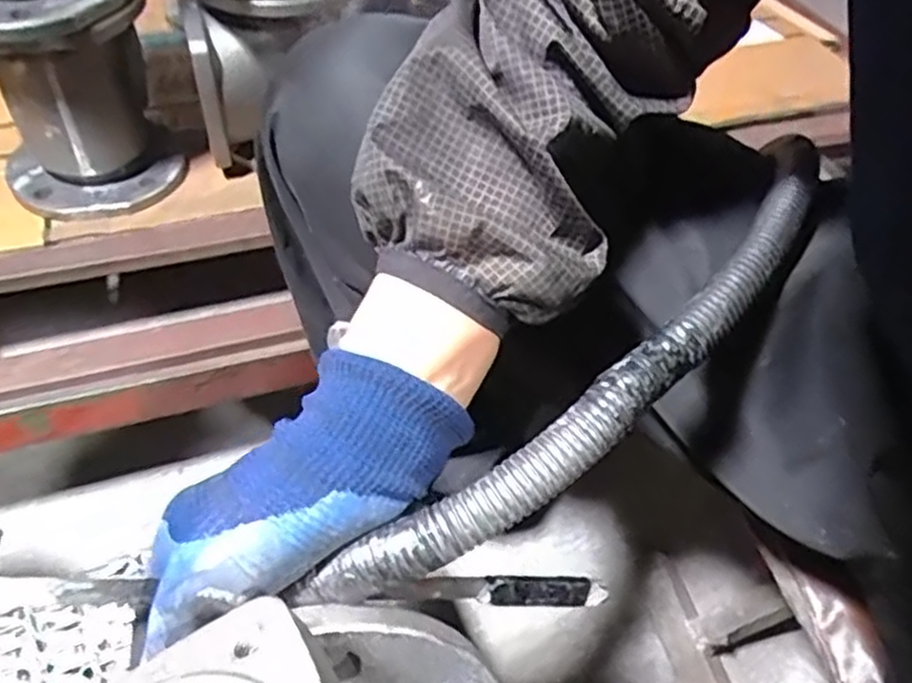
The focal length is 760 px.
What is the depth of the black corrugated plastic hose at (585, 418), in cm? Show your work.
Edge pixels: (304, 606), (810, 140)
Physical size ≈ 28.2 cm
Size in the image = √((810 − 304)² + (606 − 140)²) = 688 px
Depth = focal length × physical size ÷ size in the image = 760 × 28.2 ÷ 688 = 31.2 cm
